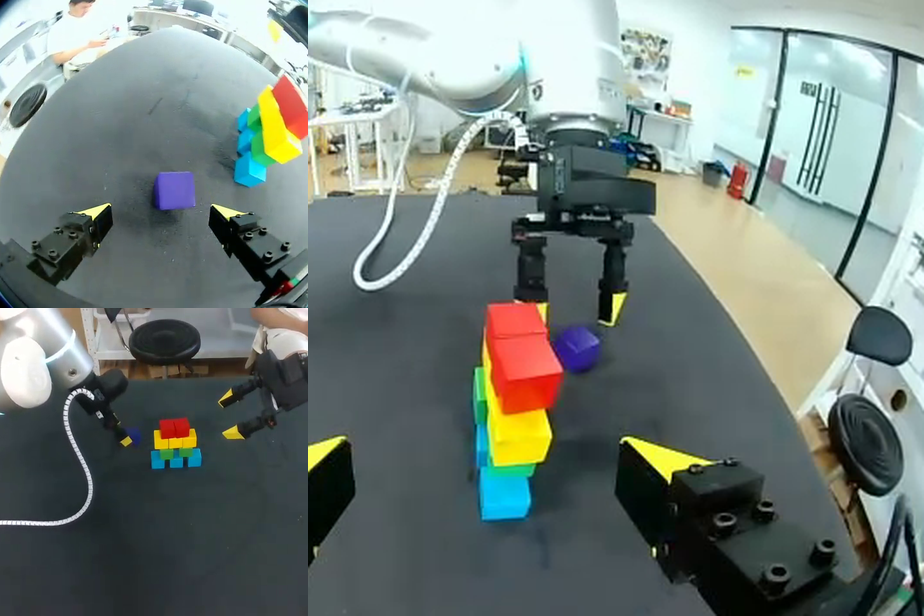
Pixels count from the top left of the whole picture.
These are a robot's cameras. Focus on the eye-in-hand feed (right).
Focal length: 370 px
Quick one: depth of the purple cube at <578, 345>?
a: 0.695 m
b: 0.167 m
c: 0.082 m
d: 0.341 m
d
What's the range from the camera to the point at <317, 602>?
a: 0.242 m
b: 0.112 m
b
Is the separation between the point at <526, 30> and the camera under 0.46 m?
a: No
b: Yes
b
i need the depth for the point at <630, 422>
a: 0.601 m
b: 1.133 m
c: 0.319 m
c
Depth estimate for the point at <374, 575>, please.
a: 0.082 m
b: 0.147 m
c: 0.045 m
b
